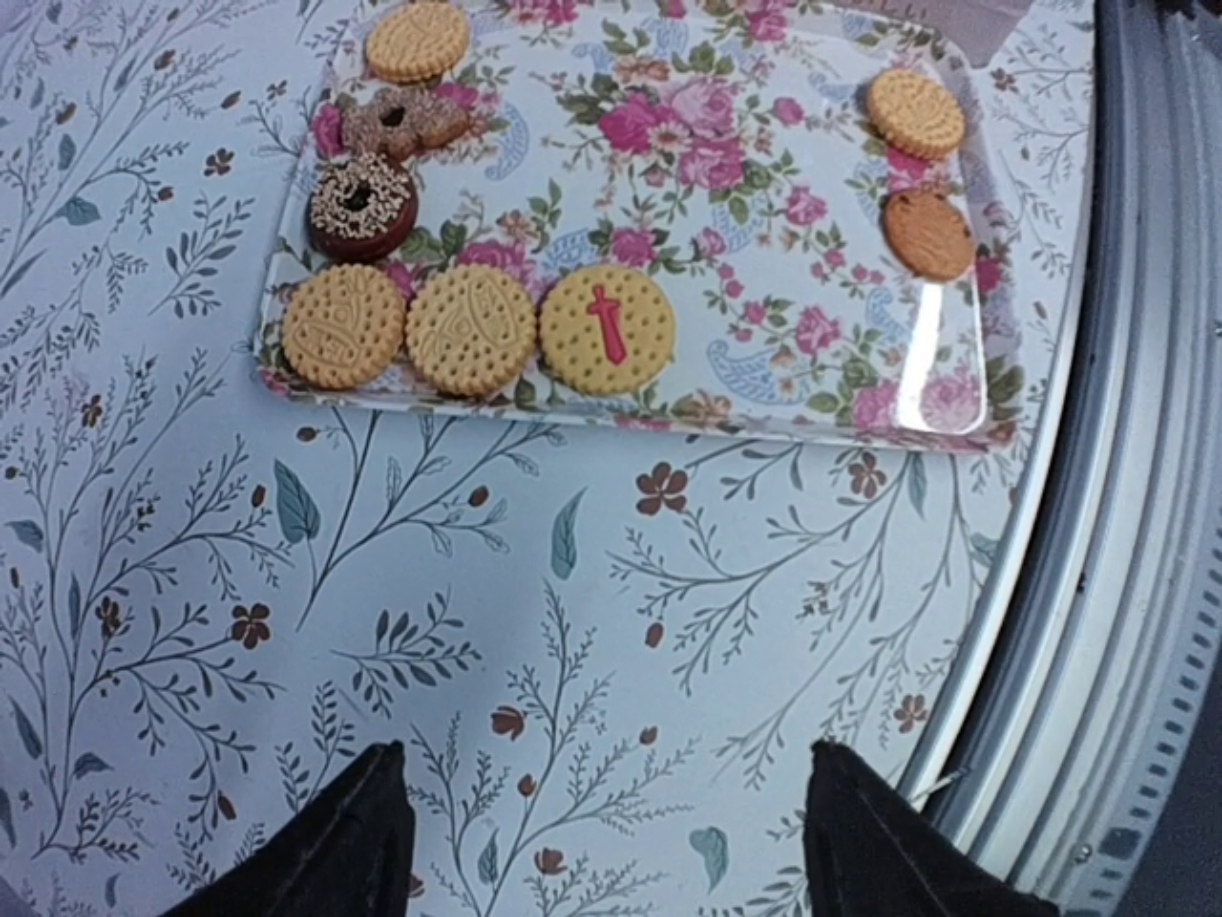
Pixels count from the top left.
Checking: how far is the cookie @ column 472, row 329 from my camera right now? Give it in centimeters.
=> Estimated at 22.1 centimeters.
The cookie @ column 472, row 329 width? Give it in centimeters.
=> The cookie @ column 472, row 329: about 4.7 centimeters.
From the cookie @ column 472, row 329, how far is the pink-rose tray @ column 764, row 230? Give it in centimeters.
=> 11.8 centimeters
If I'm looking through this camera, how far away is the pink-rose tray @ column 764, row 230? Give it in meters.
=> Looks like 0.240 meters.
